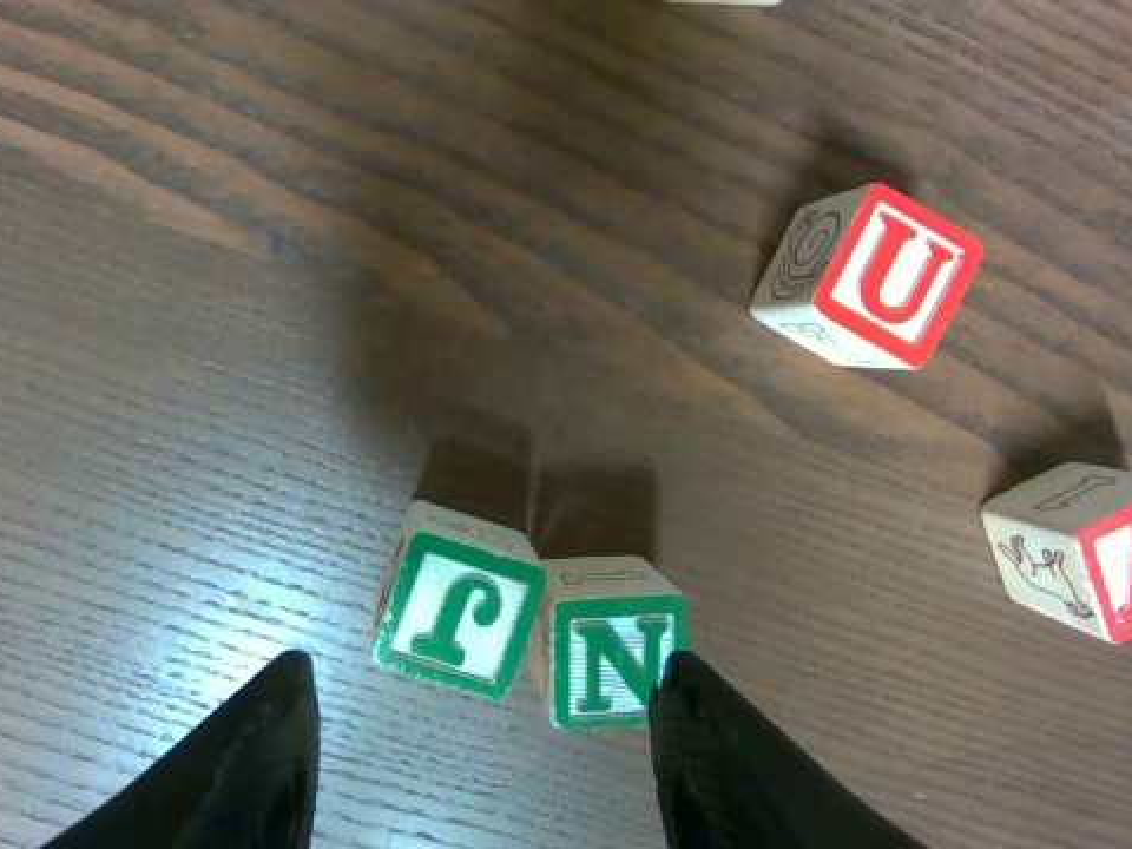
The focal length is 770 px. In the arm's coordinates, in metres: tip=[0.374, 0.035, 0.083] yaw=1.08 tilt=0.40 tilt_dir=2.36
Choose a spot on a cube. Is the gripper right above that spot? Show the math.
Cube: pixel (461, 600)
Spot straight below the gripper: (436, 569)
Gap right in the picture: about 0.006 m
Gap up in the picture: about -0.006 m
Picture right, in the arm's axes = (cos(yaw), sin(yaw)) = (cos(1.08), sin(1.08)) = (0.471, 0.882)
Picture up, in the arm's axes = (-sin(yaw), cos(yaw)) = (-0.882, 0.471)
Move = gap right * picture right + gap up * picture up = 0.006 * (0.471, 0.882) + (-0.006) * (-0.882, 0.471) = (0.008, 0.002) m
Target = tip + move = (0.374, 0.035) + (0.008, 0.002) = (0.382, 0.037) m
Length of the move = sqrt(0.008^2 + 0.002^2) = 0.008 m
Lined up (within 0.02 m)? 0.008 < 0.02, so yes
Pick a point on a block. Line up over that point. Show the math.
Block: pixel (876, 262)
Spot straight below the gripper: (436, 569)
Gap right in the picture: about 0.092 m
Gap up in the picture: about 0.064 m
Picture right, in the arm's axes = (cos(yaw), sin(yaw)) = (cos(1.08), sin(1.08)) = (0.471, 0.882)
Picture up, in the arm's axes = (-sin(yaw), cos(yaw)) = (-0.882, 0.471)
Move = gap right * picture right + gap up * picture up = 0.092 * (0.471, 0.882) + 0.064 * (-0.882, 0.471) = (-0.013, 0.111) m
Target = tip + move = (0.374, 0.035) + (-0.013, 0.111) = (0.361, 0.146) m
Length of the move = sqrt((-0.013)^2 + 0.111^2) = 0.112 m
Lined up before the move (within 0.02 m)? 0.112 >= 0.02, so no
